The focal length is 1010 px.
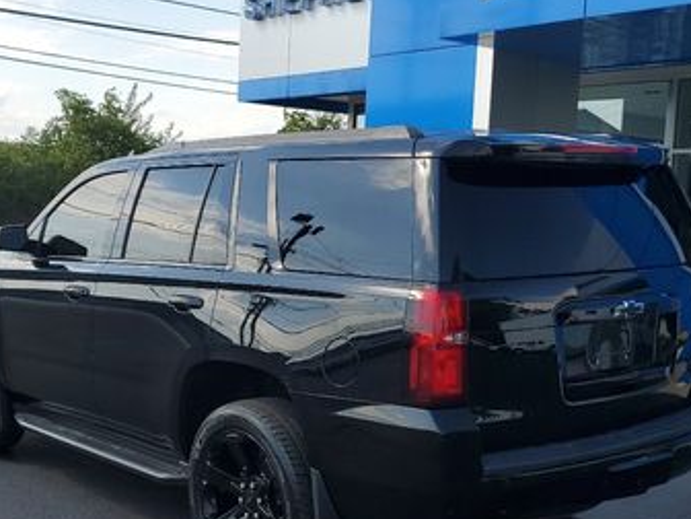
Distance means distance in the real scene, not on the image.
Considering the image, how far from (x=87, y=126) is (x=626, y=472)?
4240cm

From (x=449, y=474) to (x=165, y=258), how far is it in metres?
1.96

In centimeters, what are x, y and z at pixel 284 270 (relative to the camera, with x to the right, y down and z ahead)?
(-25, 5, 410)

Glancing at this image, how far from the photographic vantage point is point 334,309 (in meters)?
3.79

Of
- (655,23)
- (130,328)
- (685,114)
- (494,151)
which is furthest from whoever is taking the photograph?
(685,114)

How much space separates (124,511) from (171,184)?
68.4 inches

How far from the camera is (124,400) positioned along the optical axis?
4.88m

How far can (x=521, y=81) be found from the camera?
11952 millimetres

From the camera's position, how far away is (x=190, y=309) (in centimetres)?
444

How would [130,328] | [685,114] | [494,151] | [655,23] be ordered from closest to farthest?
1. [494,151]
2. [130,328]
3. [655,23]
4. [685,114]

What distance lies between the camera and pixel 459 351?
351 cm

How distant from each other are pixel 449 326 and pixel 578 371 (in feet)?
2.13

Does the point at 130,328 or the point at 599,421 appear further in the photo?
the point at 130,328

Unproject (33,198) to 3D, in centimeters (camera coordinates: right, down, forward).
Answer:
(-1287, -252, 4123)

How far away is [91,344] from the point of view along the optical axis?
5097mm

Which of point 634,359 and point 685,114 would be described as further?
point 685,114

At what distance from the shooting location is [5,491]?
215 inches

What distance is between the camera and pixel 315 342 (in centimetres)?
383

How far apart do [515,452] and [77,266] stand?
2719mm

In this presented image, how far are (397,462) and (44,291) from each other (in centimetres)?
276

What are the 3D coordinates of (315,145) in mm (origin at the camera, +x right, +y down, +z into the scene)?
(-126, -470, 4219)

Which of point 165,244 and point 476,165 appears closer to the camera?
point 476,165

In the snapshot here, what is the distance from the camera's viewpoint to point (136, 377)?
4.77 meters
